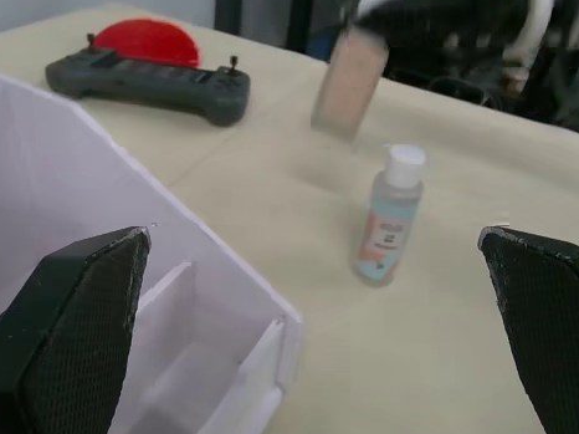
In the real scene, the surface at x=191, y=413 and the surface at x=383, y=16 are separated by 263mm, point to point.
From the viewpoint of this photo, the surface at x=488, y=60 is 333mm away.
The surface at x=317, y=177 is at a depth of 454mm.
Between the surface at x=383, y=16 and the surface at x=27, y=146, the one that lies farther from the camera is the surface at x=383, y=16.
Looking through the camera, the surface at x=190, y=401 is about 253mm away.
